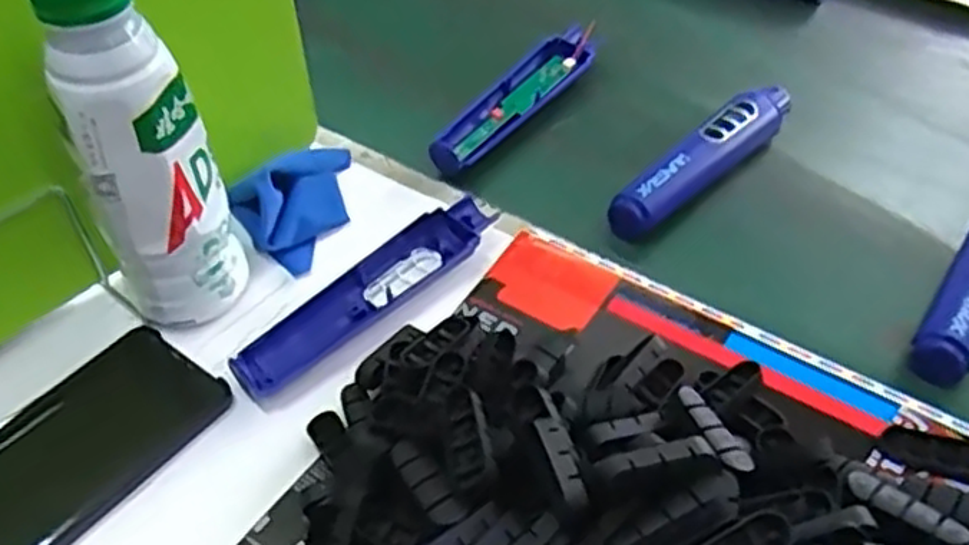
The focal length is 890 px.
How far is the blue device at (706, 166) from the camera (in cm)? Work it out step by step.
Endpoints: (614, 233), (786, 90)
Real size: about 14.7 cm
Apparent size = sqrt((786 - 614)^2 + (233 - 90)^2) = 224 px
Distance = focal length * real size / apparent size = 890 * 14.7 / 224 = 58.4 cm
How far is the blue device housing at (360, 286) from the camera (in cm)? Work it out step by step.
Endpoints: (239, 383), (481, 211)
Real size: about 16.3 cm
Apparent size = sqrt((481 - 239)^2 + (383 - 211)^2) = 297 px
Distance = focal length * real size / apparent size = 890 * 16.3 / 297 = 48.8 cm
